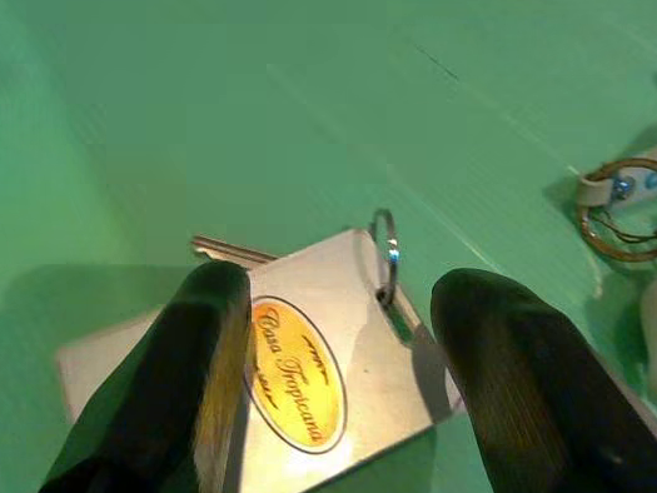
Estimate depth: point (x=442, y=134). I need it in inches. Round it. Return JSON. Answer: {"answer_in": 6}
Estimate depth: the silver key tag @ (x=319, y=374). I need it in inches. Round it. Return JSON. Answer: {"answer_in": 4}
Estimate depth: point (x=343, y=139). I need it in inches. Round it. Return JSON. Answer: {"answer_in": 6}
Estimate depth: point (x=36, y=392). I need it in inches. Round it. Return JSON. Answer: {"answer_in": 4}
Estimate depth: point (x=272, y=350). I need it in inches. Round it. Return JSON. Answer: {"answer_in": 4}
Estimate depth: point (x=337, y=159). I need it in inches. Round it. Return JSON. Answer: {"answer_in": 6}
